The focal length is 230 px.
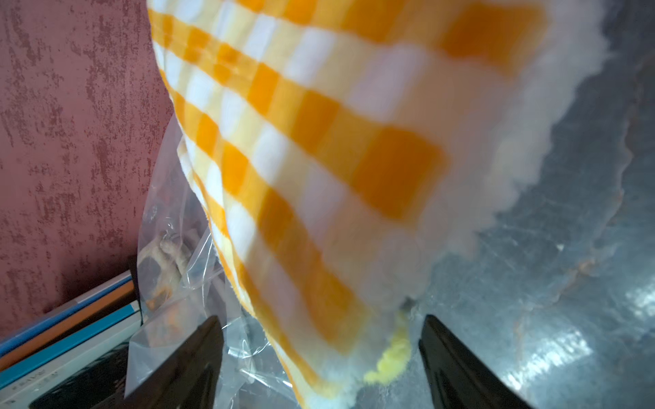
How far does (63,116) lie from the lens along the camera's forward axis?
41.3 cm

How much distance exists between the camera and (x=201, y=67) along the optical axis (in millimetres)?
143

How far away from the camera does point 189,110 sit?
0.156 metres

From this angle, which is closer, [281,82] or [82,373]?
[281,82]

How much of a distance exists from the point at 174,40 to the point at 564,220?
0.861ft

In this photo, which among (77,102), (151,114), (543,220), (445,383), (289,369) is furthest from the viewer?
(151,114)

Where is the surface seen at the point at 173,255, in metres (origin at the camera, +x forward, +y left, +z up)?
(0.396, 0.260, -0.089)

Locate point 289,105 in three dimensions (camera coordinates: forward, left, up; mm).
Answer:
(102, 15, 39)

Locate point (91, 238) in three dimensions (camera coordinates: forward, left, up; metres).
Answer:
(0.576, 0.586, -0.090)

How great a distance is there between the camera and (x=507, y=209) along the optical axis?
0.142 m

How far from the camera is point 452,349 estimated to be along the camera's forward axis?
2.90 inches

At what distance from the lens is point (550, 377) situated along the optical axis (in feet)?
0.446

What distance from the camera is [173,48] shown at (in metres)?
0.159

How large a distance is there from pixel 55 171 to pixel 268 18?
60.8 centimetres

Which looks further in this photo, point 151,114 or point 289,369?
point 151,114

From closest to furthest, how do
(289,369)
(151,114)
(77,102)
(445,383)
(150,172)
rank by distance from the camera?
(445,383)
(289,369)
(77,102)
(151,114)
(150,172)

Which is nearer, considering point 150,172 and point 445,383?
point 445,383

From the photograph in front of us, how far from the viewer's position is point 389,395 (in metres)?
0.211

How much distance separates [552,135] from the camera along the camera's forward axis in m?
0.126

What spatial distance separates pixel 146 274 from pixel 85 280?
16.30 inches

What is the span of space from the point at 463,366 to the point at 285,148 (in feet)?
0.318

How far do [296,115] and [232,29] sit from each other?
0.236 ft

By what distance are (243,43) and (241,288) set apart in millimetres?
120
